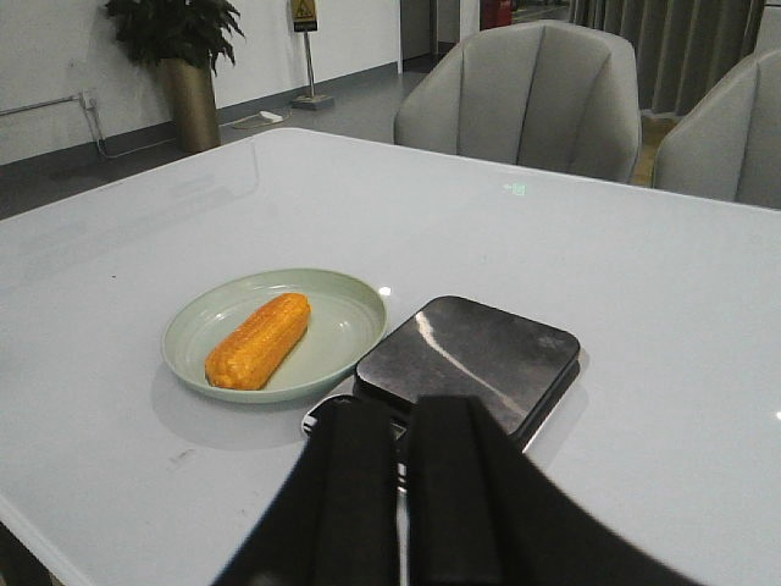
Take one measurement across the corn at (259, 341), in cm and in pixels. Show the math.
Actual span ≈ 4.5 cm
Edge pixels: (243, 323), (279, 363)
Apparent span = √((279 - 243)² + (363 - 323)²) = 54 px
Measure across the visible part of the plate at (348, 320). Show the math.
Actual span ≈ 19.2 cm
Edge pixels: (164, 355), (385, 318)
Apparent span = √((385 - 164)² + (355 - 318)²) = 224 px
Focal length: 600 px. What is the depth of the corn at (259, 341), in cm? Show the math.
Depth = focal length · actual span / apparent span = 600 · 4.5 / 54 = 50.0 cm
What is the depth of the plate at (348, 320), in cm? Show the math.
Depth = focal length · actual span / apparent span = 600 · 19.2 / 224 = 51.4 cm
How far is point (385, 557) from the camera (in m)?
0.078
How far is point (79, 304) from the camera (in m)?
0.634
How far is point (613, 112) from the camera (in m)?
1.059
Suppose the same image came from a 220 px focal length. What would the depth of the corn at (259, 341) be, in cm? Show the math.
Depth = focal length · actual span / apparent span = 220 · 4.5 / 54 = 18.3 cm
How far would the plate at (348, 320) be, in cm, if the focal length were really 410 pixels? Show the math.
Depth = focal length · actual span / apparent span = 410 · 19.2 / 224 = 35.1 cm
